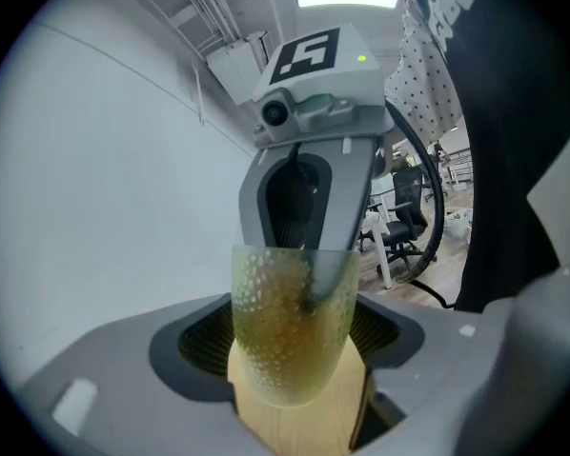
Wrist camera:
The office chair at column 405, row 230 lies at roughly 108cm from the camera.
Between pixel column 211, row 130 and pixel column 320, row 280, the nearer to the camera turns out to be pixel column 320, row 280.
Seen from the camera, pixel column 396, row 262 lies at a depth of 144cm.
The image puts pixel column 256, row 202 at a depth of 10cm.
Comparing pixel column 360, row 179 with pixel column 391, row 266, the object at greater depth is pixel column 391, row 266.
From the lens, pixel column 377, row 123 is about 7cm away.
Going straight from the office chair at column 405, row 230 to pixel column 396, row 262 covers 57cm.
